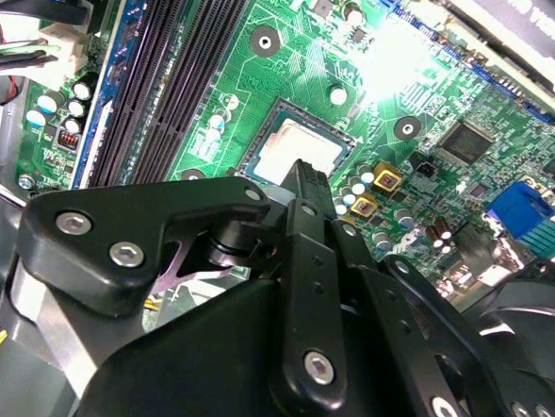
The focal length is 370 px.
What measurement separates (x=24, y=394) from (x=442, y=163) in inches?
10.57

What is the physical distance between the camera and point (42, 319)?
7.2cm

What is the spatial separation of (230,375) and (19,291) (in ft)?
0.155

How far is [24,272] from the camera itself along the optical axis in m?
0.071

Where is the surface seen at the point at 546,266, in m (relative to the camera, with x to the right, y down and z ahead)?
(0.107, 0.023, 0.146)

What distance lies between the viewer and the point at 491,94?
16.3 centimetres

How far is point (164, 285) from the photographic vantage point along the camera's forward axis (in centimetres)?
9.7

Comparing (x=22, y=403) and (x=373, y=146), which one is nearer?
(x=373, y=146)

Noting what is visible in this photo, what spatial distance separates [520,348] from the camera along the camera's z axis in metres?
0.153

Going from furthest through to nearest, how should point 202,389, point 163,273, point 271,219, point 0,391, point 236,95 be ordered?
1. point 0,391
2. point 236,95
3. point 271,219
4. point 163,273
5. point 202,389

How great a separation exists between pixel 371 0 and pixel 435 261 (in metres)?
0.151

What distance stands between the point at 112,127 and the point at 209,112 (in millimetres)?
44

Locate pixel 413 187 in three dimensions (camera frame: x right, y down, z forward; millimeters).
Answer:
(70, -11, 192)

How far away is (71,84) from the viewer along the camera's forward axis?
6.18 inches

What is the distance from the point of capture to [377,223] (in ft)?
0.675

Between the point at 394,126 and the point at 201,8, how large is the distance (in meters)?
0.097

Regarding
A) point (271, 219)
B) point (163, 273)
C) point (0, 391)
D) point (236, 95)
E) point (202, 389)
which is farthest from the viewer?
point (0, 391)

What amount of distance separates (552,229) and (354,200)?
0.302ft

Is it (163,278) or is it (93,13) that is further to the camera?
(93,13)

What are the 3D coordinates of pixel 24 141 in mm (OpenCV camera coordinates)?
(-122, -32, 177)

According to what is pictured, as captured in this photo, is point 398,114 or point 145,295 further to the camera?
point 398,114

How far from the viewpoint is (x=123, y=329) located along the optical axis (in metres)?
0.070

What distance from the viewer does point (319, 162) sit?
0.583 feet
